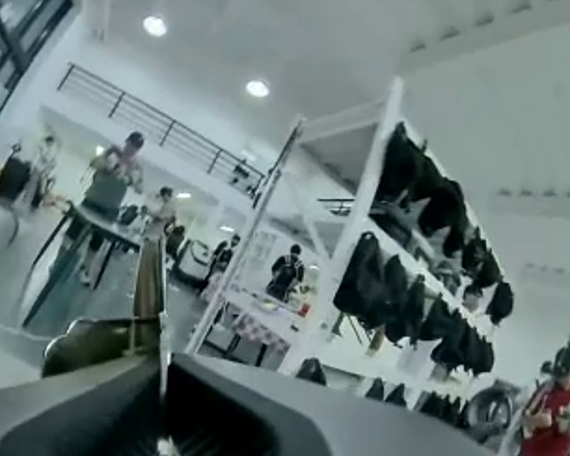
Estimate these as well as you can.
depth from camera for point x=81, y=272
Use m.
=> 2.39 m
depth from camera for point x=176, y=345
Use m.
=> 2.43 m
depth from camera for point x=384, y=41
Use m.
=> 1.87 m
depth from camera for point x=88, y=2
Use m.
=> 3.85 m
depth from camera for point x=120, y=175
Use m.
=> 2.30 m
